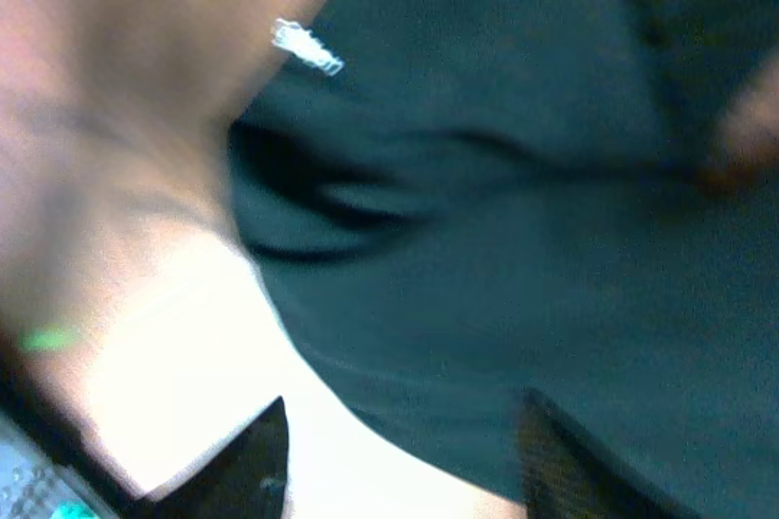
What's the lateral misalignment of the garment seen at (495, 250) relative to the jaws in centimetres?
right: 4.8 cm
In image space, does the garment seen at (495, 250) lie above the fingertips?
yes
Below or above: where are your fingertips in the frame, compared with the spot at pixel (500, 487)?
above
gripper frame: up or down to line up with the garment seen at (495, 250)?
down
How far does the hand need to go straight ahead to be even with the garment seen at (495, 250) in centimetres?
14.9 cm
